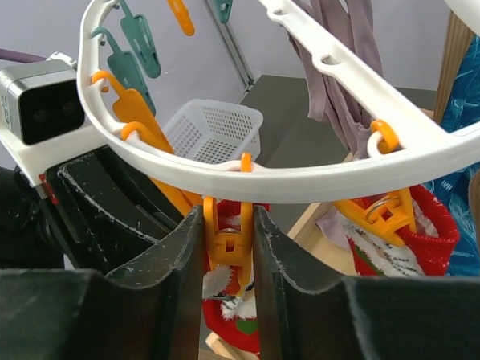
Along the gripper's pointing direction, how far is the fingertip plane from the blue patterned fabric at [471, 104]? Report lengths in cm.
16.7 cm more.
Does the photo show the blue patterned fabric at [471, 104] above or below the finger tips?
The blue patterned fabric at [471, 104] appears above the finger tips in the photo.
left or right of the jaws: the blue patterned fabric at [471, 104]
Going by the photo, right.
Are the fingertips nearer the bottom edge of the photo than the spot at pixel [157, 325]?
No.
